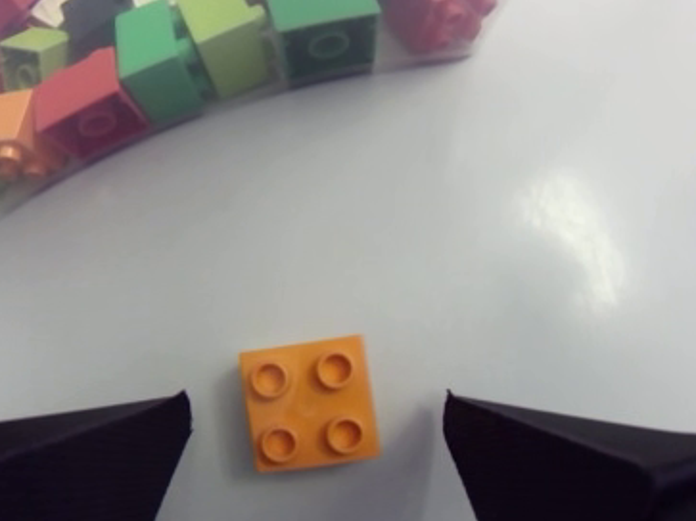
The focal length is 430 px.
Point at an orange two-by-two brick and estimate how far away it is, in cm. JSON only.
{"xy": [309, 407], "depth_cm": 10.4}
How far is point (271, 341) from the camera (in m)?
0.126
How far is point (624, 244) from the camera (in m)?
0.123
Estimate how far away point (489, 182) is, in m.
0.130
